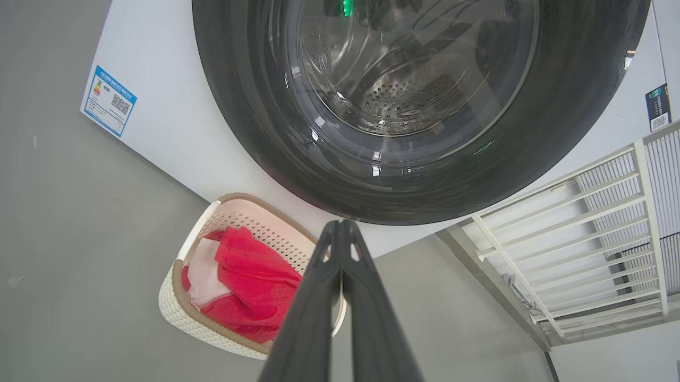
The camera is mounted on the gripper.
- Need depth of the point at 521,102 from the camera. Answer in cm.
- 32.0 cm
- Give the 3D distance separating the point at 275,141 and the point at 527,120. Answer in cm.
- 33.8 cm
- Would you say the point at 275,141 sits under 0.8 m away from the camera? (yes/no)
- Yes
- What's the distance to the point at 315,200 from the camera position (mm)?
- 439 mm
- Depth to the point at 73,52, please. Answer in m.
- 0.485 m
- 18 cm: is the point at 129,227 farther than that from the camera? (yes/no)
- Yes
